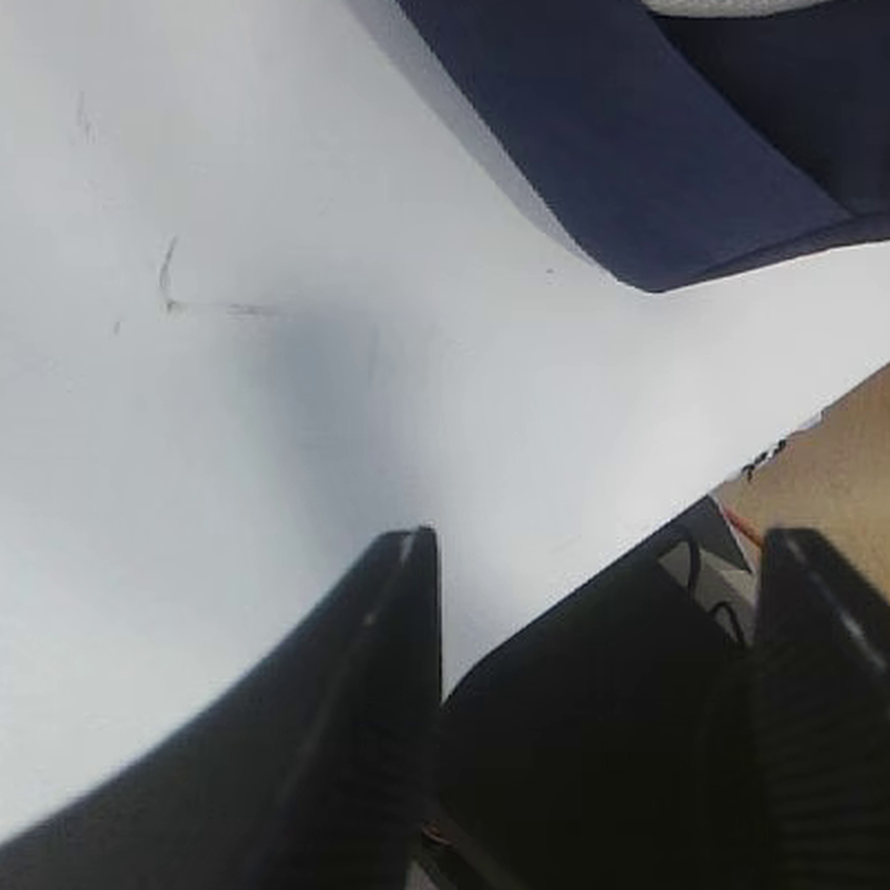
Side offset from my fingertips to the bag located at (755, 45)? -> Right by 0.032 m
Vertically, in the tool's frame, how far is it from the tool tip's line to the bag located at (755, 45)? -> Up by 0.046 m
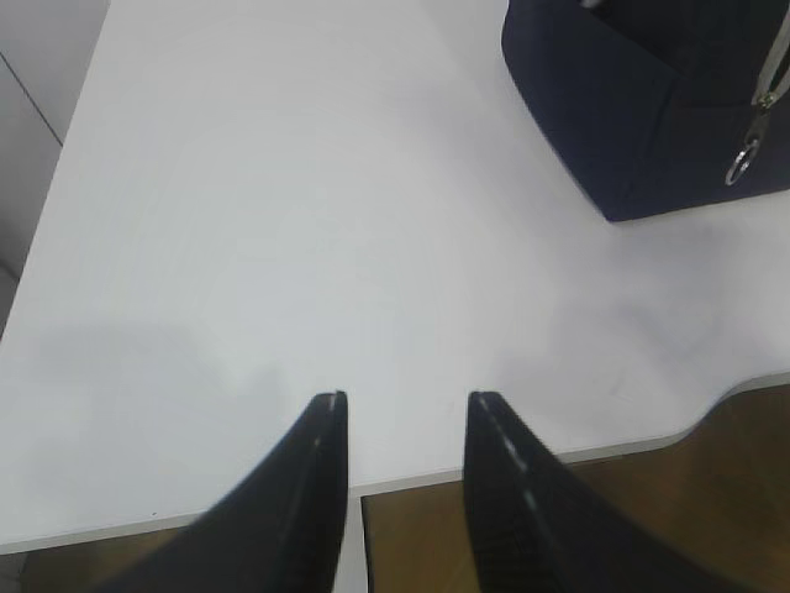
Side offset from my fingertips to the bag located at (659, 99)? -> Right by 0.144 m
Vertically, in the tool's frame, how far is it from the tool tip's line to the bag located at (659, 99)? -> Up by 0.042 m
